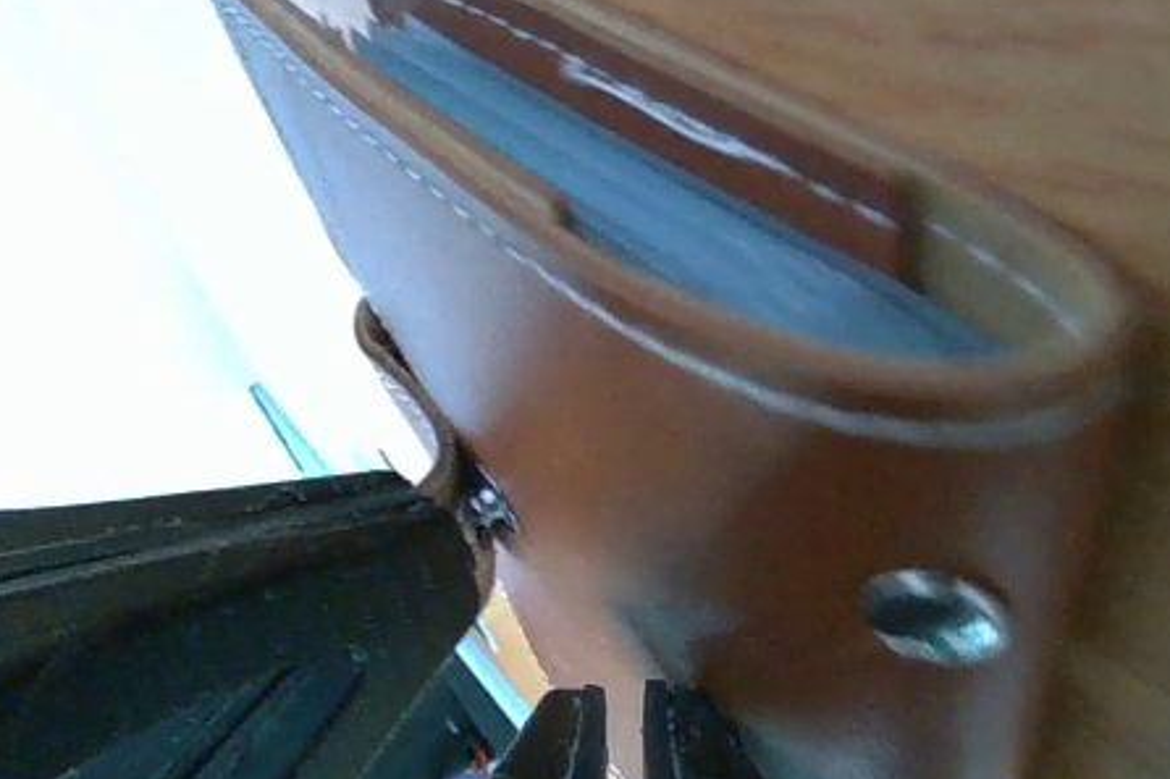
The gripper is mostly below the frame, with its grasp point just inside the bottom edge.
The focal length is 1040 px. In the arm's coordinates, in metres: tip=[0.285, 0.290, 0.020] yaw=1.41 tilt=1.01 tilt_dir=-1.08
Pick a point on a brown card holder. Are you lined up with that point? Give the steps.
Brown card holder: at (835, 531)
Going straight down, the gripper lands at: (675, 700)
Error right in the picture: about 0.009 m
Error up in the picture: about 0.051 m
Picture right, in the arm's axes = (cos(yaw), sin(yaw)) = (cos(1.41), sin(1.41)) = (0.160, 0.987)
Picture up, in the arm's axes = (-sin(yaw), cos(yaw)) = (-0.987, 0.160)
Move = error right * picture right + error up * picture up = 0.009 * (0.160, 0.987) + 0.051 * (-0.987, 0.160) = (-0.049, 0.017) m
New position = tip + move = (0.285, 0.290) + (-0.049, 0.017) = (0.236, 0.307) m
Distance to move = sqrt((-0.049)^2 + 0.017^2) = 0.052 m
Lined up (within 0.02 m)? 0.052 >= 0.02, so no
